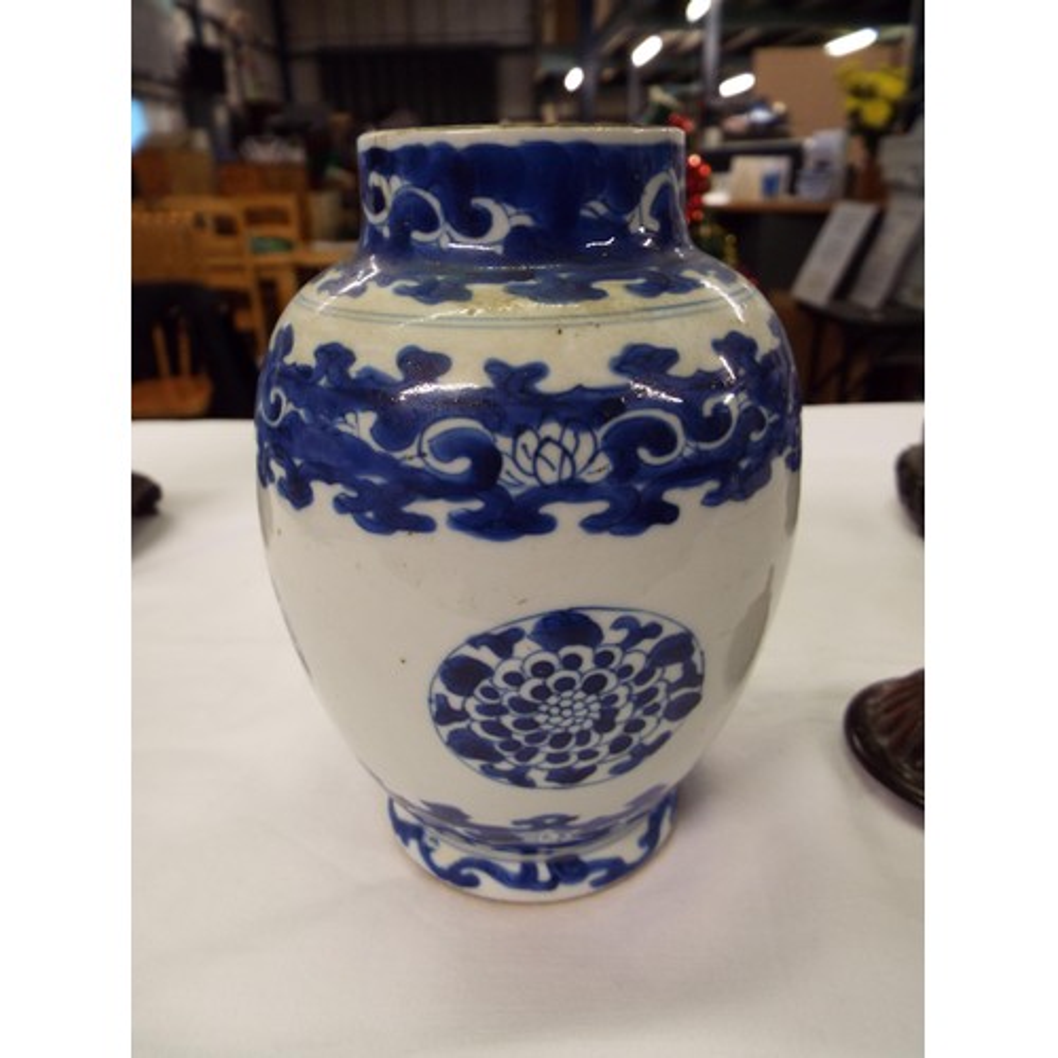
I'm curious how wide the blue and white porcelain jar is. I need it in m. Format: JSON
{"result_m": 0.155}
Is the jar rim bigger than the blue and white porcelain jar, or the other way around? Format: JSON
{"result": "blue and white porcelain jar"}
